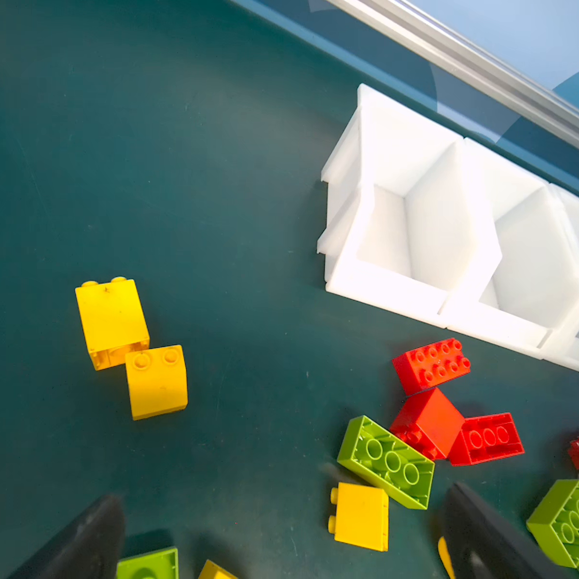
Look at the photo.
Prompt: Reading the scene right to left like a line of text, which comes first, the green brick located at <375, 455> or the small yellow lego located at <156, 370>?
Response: the green brick

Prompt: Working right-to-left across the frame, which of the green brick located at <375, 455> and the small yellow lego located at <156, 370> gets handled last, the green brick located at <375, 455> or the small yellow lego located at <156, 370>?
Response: the small yellow lego

